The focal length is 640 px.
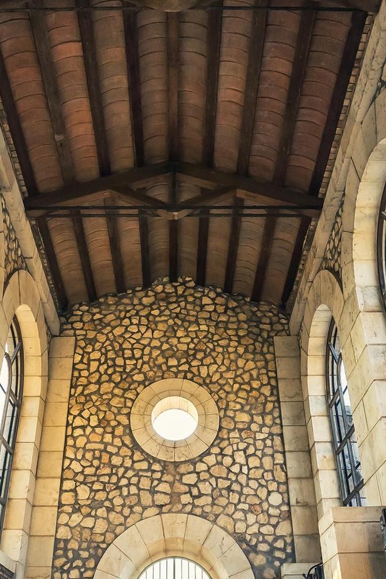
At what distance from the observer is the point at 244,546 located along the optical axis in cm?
698

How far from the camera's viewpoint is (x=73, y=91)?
5.93 meters

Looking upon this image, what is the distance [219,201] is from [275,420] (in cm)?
273

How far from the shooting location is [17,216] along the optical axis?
21.2 feet

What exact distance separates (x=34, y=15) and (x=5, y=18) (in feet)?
0.76

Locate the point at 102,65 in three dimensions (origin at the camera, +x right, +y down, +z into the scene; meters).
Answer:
(-0.84, -2.07, 5.84)

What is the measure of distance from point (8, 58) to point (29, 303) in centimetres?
266

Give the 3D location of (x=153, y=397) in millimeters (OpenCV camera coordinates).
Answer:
(-496, 1334, 7879)

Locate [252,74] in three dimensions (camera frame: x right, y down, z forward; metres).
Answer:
(0.54, -1.97, 5.84)

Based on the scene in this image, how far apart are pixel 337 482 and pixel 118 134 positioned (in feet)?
14.3

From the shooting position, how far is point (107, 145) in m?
6.70

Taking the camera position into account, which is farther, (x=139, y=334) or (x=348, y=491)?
(x=139, y=334)

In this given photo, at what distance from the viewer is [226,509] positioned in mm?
7195

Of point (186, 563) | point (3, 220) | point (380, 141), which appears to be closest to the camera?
point (380, 141)

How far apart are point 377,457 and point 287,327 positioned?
11.3ft

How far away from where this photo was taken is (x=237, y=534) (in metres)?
7.06

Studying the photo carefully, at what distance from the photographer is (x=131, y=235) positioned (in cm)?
790

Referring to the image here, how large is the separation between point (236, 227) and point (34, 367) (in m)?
2.94

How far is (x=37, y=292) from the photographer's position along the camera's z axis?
7.26 meters

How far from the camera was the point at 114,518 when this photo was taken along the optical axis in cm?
714

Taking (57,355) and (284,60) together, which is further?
(57,355)

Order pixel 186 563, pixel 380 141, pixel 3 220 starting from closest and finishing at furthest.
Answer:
pixel 380 141
pixel 3 220
pixel 186 563
